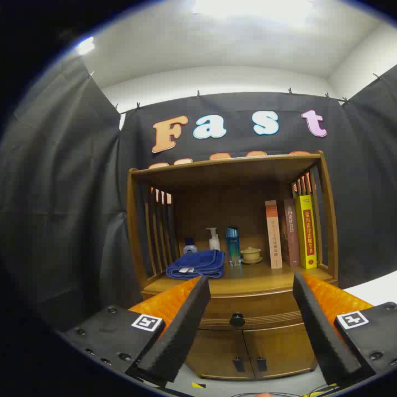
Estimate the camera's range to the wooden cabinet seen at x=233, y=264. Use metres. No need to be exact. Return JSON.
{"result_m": 0.79}

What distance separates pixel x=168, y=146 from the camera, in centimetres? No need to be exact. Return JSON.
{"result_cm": 153}

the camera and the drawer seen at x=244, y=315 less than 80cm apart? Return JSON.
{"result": true}

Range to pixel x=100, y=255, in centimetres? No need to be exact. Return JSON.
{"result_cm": 111}

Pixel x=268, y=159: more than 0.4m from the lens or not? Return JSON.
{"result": true}

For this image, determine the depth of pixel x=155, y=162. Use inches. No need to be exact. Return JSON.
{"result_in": 59}

